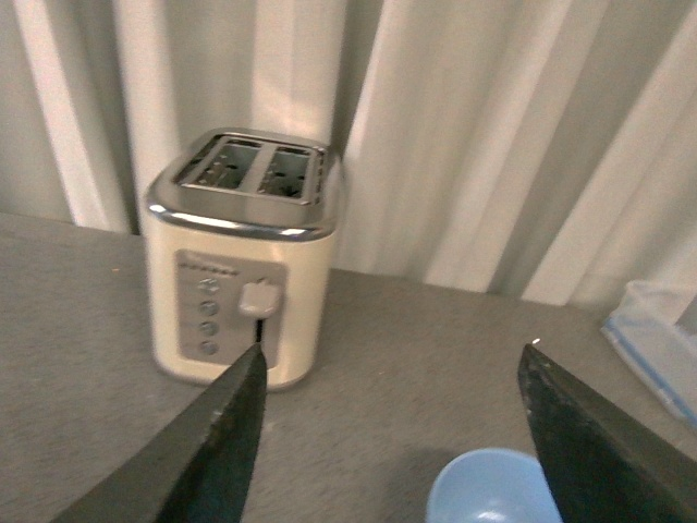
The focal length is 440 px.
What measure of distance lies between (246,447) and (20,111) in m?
0.660

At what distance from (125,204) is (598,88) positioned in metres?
0.628

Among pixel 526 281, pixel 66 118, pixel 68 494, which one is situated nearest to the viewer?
pixel 68 494

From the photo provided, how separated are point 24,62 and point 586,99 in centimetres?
66.9

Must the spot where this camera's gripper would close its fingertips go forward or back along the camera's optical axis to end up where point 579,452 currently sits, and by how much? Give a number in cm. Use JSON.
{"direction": "back", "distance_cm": 2.5}

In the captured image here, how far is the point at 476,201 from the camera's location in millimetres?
550

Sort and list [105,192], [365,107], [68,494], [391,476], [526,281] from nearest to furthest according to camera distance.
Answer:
1. [68,494]
2. [391,476]
3. [365,107]
4. [105,192]
5. [526,281]

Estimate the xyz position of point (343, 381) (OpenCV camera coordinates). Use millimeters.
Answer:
(-5, 117, 445)

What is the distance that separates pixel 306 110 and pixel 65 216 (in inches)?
15.76

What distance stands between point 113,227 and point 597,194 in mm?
649

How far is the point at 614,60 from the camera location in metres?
0.484

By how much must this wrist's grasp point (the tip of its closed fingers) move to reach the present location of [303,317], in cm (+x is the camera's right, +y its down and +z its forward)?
(-4.5, 1.9, 25.1)

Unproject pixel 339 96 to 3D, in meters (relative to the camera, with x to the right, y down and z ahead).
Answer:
(-0.010, -0.203, 0.514)

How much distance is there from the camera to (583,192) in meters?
0.552

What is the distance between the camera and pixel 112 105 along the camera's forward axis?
21.14 inches

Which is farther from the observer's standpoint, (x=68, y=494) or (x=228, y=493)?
(x=68, y=494)

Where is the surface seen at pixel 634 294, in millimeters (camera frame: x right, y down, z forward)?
(385, 36, 580)

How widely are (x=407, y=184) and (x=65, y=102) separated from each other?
0.420m

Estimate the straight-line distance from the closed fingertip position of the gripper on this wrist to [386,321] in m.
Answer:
0.453

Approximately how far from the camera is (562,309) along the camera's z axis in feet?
2.161

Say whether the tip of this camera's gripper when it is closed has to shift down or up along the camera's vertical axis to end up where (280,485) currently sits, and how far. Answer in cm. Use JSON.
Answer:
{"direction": "down", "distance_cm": 14.7}

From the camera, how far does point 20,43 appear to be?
0.501 meters

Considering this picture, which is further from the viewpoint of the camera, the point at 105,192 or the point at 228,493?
the point at 105,192

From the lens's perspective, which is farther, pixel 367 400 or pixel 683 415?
pixel 683 415

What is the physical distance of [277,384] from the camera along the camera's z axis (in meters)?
0.387

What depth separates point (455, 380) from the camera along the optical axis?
18.74 inches

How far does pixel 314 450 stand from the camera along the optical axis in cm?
36.8
